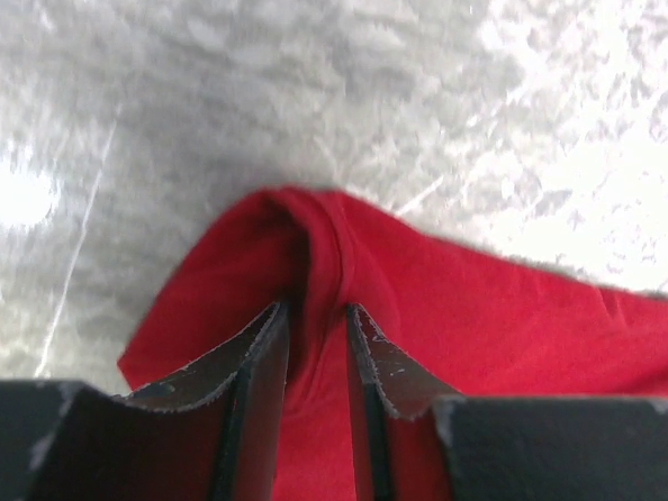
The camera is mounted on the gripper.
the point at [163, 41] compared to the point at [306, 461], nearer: point at [163, 41]
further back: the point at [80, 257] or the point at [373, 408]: point at [80, 257]
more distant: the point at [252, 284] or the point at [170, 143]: point at [252, 284]
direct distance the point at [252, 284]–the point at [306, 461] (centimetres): 9.3
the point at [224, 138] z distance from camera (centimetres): 12.8
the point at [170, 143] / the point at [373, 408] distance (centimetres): 9.5
